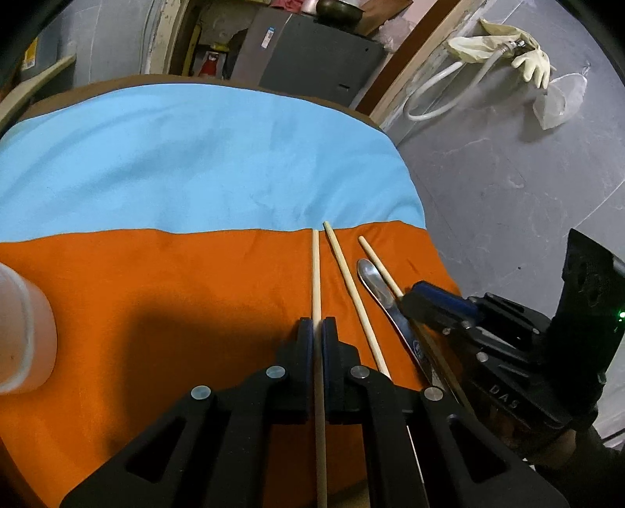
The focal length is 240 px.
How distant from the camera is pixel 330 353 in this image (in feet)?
0.295

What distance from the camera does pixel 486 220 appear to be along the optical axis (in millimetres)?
560

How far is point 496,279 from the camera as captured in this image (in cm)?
54.8

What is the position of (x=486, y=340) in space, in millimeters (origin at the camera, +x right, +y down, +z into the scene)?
(101, 45, 109)

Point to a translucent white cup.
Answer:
(21, 335)

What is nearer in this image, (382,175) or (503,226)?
(382,175)

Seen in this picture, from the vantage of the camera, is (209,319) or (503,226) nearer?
(209,319)

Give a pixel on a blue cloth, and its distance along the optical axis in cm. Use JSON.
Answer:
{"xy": [196, 163], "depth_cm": 13.3}

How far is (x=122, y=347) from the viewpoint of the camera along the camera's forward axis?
77 mm

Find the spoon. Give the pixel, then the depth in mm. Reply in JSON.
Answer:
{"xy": [376, 284], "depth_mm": 165}

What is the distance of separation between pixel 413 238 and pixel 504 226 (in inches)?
20.92

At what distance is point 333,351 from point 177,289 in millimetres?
78

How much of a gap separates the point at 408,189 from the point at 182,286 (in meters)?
0.235

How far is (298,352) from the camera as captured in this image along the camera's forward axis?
0.092 meters

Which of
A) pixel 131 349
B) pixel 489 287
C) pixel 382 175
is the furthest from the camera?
pixel 489 287

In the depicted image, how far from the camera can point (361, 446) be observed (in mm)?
99

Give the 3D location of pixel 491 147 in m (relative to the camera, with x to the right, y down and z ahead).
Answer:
(0.521, -0.339, 0.495)

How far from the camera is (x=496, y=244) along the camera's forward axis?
1.770 ft

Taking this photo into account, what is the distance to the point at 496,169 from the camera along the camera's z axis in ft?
1.641

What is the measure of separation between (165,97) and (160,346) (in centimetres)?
18.1
